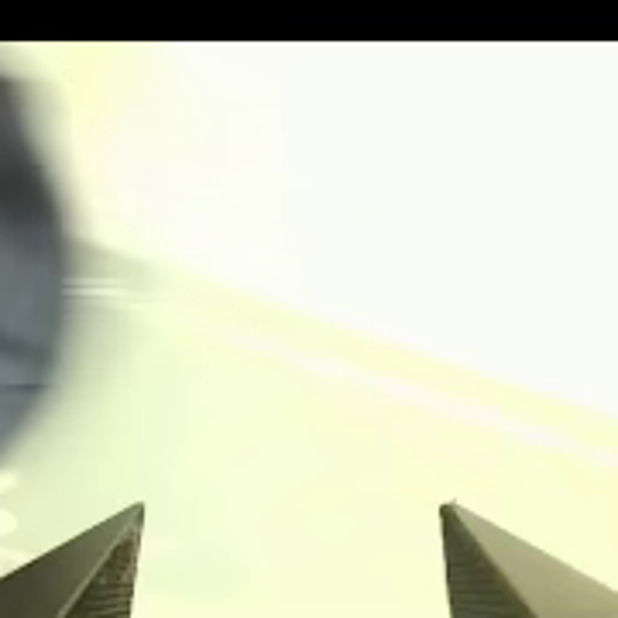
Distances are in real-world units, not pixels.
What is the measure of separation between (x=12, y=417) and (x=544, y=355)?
23.3 cm

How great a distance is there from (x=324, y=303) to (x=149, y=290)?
75 mm

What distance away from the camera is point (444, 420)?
351 mm

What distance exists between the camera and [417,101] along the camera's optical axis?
13.42 inches

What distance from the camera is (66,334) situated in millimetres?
325

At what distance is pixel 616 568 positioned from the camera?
0.37m

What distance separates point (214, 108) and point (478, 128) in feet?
0.37

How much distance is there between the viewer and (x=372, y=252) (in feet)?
1.12

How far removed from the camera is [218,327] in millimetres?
335

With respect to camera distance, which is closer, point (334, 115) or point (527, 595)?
point (527, 595)

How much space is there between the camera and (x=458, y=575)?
0.18 metres

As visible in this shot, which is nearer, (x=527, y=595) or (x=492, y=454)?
(x=527, y=595)

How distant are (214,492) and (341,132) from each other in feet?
0.54

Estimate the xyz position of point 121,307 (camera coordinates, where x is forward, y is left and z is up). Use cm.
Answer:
(32.8, 7.8, 0.1)

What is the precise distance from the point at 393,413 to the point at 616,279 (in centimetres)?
11.6

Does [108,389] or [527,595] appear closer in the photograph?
[527,595]

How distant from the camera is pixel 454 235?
347 millimetres

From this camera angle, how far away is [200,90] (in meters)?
0.33

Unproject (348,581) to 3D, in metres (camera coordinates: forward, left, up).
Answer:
(0.348, -0.018, -0.124)

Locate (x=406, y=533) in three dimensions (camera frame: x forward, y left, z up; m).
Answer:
(0.351, -0.044, -0.102)

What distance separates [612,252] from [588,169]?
0.04 metres
